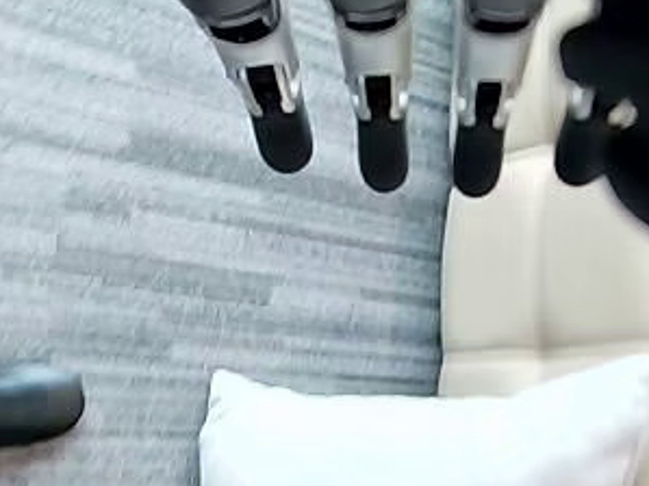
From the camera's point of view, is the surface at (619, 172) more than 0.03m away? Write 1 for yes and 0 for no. 1
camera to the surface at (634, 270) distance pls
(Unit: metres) 0.500m.
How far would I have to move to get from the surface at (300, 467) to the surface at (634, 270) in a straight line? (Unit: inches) 12.4in.
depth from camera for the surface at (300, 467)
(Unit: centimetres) 56.5cm.
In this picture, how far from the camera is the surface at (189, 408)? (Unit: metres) 0.674m.
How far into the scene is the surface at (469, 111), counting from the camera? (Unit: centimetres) 16.4cm.
